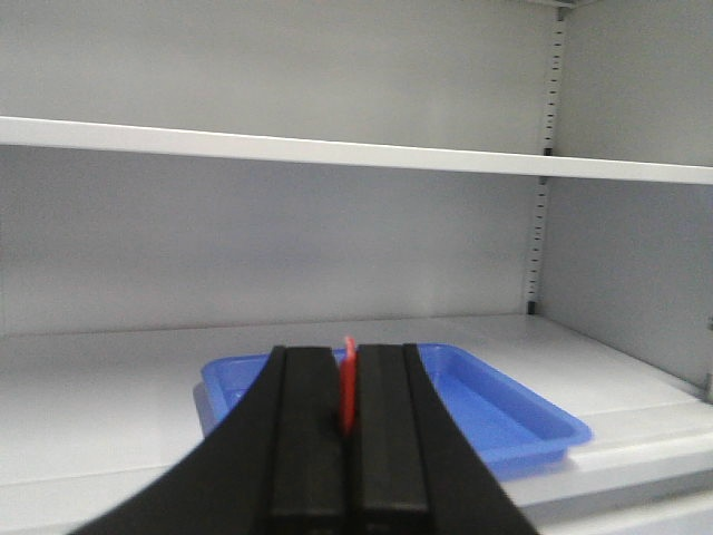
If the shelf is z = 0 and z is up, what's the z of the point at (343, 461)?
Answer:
The point at (343, 461) is 9.0 inches above the shelf.
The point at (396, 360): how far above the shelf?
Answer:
The point at (396, 360) is 9.3 inches above the shelf.
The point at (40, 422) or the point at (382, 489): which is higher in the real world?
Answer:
The one that's higher is the point at (382, 489).
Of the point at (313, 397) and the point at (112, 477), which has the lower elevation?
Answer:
The one that's lower is the point at (112, 477).
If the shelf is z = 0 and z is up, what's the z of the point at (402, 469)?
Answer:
The point at (402, 469) is 9.1 inches above the shelf.
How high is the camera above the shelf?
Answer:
The lens's height over the shelf is 10.8 inches.
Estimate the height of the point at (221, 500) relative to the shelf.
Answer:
The point at (221, 500) is 9.1 inches above the shelf.
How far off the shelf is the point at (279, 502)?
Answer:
The point at (279, 502) is 9.0 inches above the shelf.
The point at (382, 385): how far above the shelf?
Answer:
The point at (382, 385) is 9.2 inches above the shelf.
